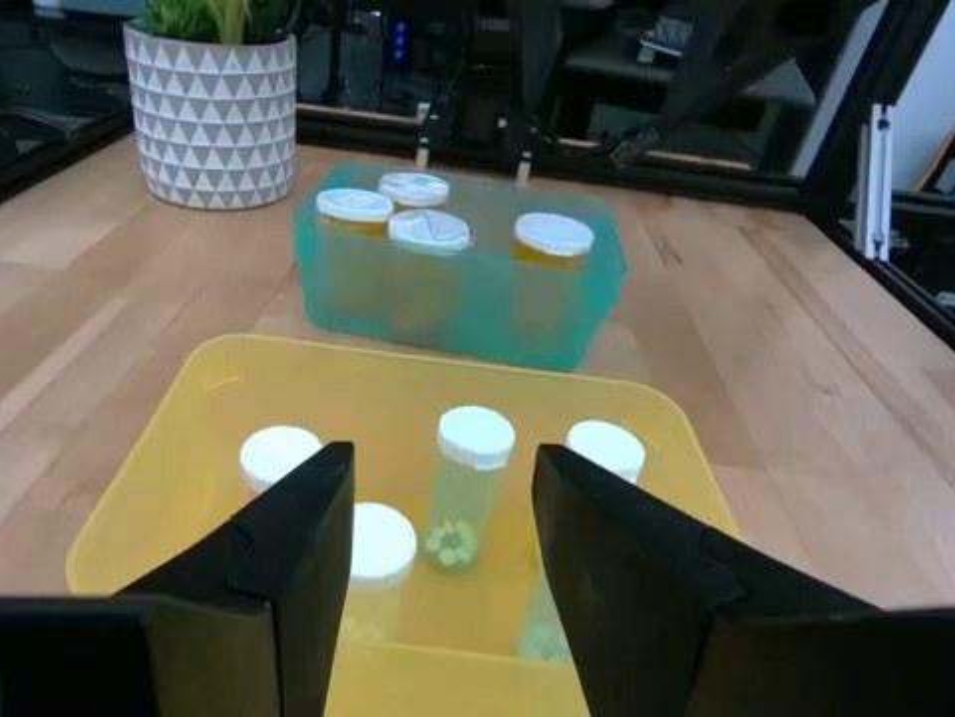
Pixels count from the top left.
**Current distance from fingertips to the small bottle at (476, 431) in mm? No need to be exact.**
120

**fingers to the yellow bin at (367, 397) how far
In mm, please. No need to be exact.**
156

